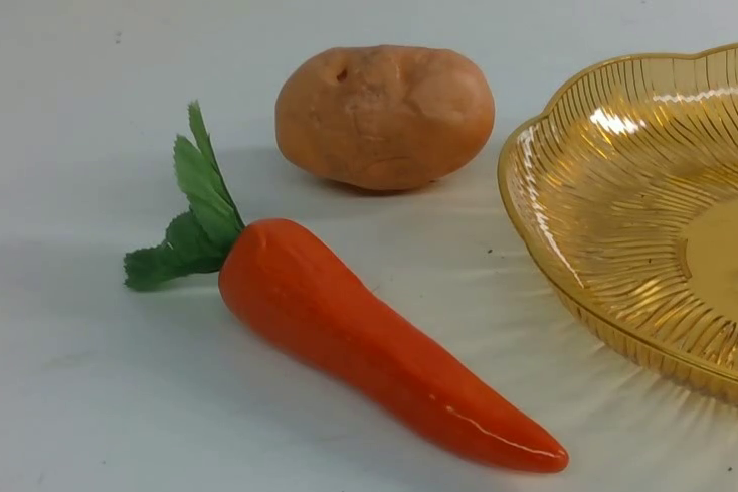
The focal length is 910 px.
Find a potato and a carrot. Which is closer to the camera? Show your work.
Potato: at (383, 109), depth ≈ 36.4 cm
Carrot: at (294, 293), depth ≈ 30.1 cm
Comparison: 30.1 < 36.4
Closer to the camera: carrot
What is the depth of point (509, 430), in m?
0.272
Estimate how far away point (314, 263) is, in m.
0.307
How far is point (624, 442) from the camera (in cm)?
29.5
